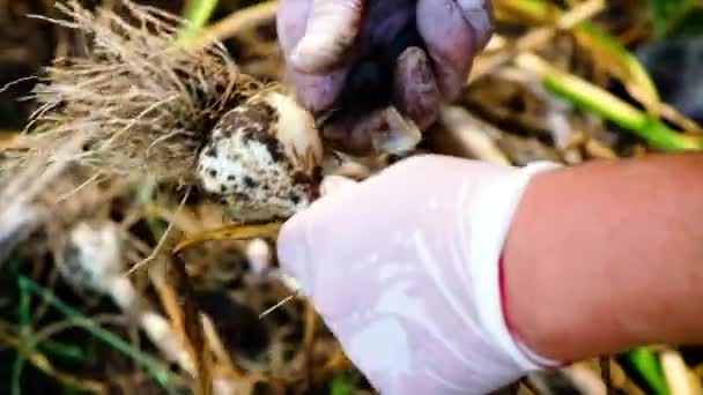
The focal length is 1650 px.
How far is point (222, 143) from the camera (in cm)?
71.4
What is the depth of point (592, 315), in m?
0.598
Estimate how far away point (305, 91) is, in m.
0.715
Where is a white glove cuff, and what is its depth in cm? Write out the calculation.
Pixel: (488, 256)
Endpoints: (497, 178), (520, 367)
Apparent size = √((520 − 497)² + (367 − 178)²) = 190 px
Real size ≈ 7.3 cm
Depth = focal length × real size ÷ apparent size = 1650 × 7.3 ÷ 190 = 63.4 cm
